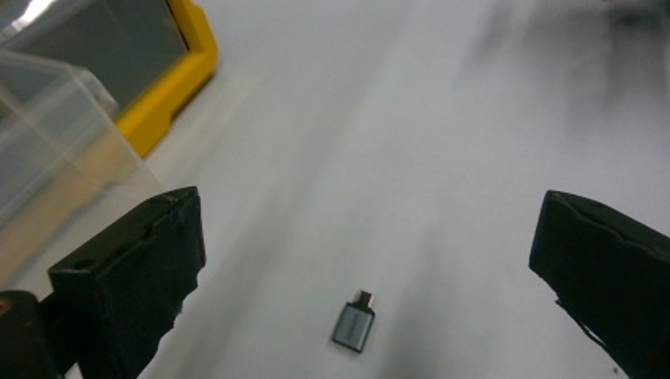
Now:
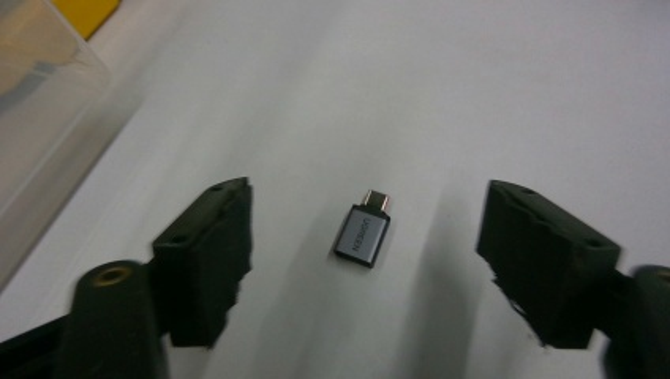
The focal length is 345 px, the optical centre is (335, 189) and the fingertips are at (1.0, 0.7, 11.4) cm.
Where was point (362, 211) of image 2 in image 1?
[353, 307]
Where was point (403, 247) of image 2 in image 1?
[386, 336]
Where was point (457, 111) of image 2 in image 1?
[428, 225]
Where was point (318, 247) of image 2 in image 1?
[320, 335]
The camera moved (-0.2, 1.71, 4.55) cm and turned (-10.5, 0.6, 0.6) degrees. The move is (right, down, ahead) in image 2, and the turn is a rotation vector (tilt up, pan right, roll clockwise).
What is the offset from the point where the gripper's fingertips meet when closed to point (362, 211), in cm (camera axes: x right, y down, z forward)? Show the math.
Match in image 1: (353, 307)
Lens distortion: small
Without the rotation = (353, 307) rotated by (10.5, -0.6, -0.6) degrees = (350, 240)
Parallax in y = 240 - 211 = 29 px
Pixels from centre = 240 - 189 = 51 px
Depth = (focal length · move down - pixels from centre · move ahead) / parallax = (345 · 1.71 - 51 · 4.55) / 29 = (589.95 - 232.05) / 29 = 357.9 / 29 = 12.3 cm
Right of the camera = (x - centre x) · depth / focal length = (362 - 335) · 12.3 / 345 = 1.0 cm
Down from the camera = (y - centre y) · depth / focal length = (211 - 189) · 12.3 / 345 = 0.8 cm
Offset = (right, down, depth) - fingertips = (1.0, 0.8, 12.3) - (1.0, 0.7, 11.4) = (0.0, 0.1, 0.9) cm
Between the fingers? maybe
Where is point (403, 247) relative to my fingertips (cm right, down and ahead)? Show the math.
Match in image 1: (386, 336)
Lens distortion: small
Without the rotation = (386, 336) rotated by (10.5, -0.6, -0.6) degrees = (381, 265)
Parallax in x = 381 - 403 = -22 px
Pixels from centre = 381 - 335 = 46 px
Depth = (focal length · move right - pixels from centre · move ahead) / parallax = (345 · (-0.2) - 46 · 4.55) / (-22) = (-69 - 209.3) / (-22) = -278.3 / (-22) = 12.7 cm
Right of the camera = (x - centre x) · depth / focal length = (403 - 335) · 12.7 / 345 = 2.5 cm
Down from the camera = (y - centre y) · depth / focal length = (247 - 189) · 12.7 / 345 = 2.1 cm
Offset = (right, down, depth) - fingertips = (2.5, 2.1, 12.7) - (1.0, 0.7, 11.4) = (1.5, 1.4, 1.3) cm
Between the fingers? maybe
